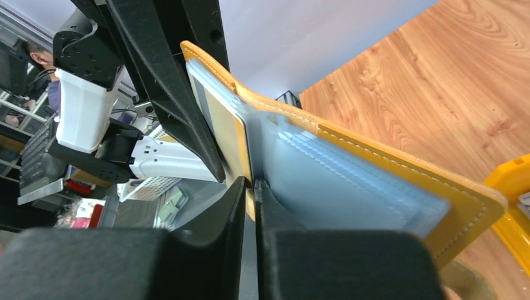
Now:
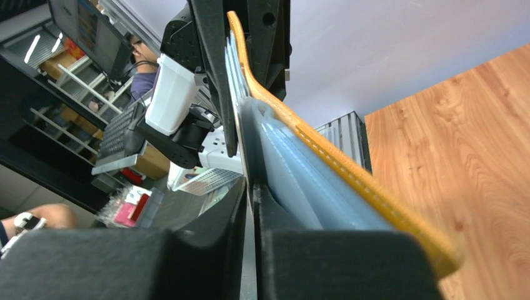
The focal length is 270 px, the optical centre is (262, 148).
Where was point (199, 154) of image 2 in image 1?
[131, 166]
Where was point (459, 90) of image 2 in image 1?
[377, 59]
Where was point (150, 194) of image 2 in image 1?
[103, 203]
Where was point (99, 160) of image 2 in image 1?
[23, 188]
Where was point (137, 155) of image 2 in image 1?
[63, 180]
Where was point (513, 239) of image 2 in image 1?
hidden
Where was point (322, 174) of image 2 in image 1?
moved
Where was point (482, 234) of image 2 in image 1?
hidden
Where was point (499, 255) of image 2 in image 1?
hidden
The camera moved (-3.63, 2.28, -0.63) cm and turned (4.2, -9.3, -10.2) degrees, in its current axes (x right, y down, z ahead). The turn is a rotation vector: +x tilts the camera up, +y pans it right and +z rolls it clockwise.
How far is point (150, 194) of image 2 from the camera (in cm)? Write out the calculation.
Match in image 1: (103, 203)
Lens distortion: small
With the camera's turn undone = (103, 203) rotated by (-4.2, 9.3, 10.2) degrees = (147, 195)
Shift in x = 147 − 150 = -3 px, too small to triangulate
Depth by eye ≈ 365.4 cm
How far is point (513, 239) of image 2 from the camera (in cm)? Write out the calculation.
Match in image 1: hidden, so can't triangulate
Depth by eye ≈ 34.6 cm
